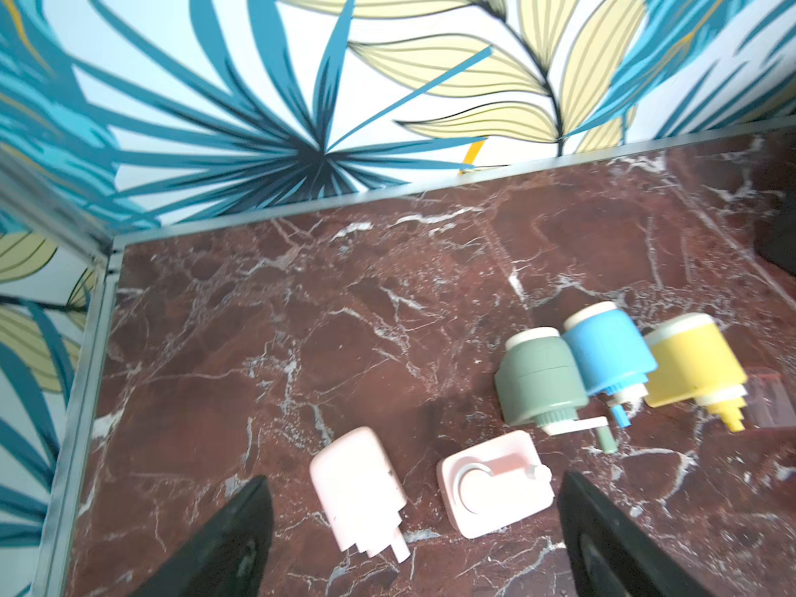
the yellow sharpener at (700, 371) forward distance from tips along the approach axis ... 16.5 cm.
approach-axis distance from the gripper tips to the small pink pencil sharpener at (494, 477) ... 10.2 cm.
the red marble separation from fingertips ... 31.2 cm.
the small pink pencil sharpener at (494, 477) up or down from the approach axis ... Down.
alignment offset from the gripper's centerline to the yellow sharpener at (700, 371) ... 24.3 cm to the right; 9.5 cm down.
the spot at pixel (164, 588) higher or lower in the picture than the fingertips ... Lower.
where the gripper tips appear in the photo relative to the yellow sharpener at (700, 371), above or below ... Below.
